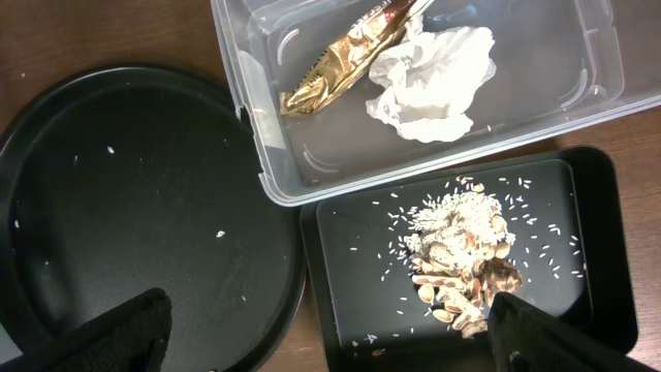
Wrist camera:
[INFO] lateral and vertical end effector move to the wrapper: Right 0 inches / up 2 inches
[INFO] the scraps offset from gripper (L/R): Right 5 inches
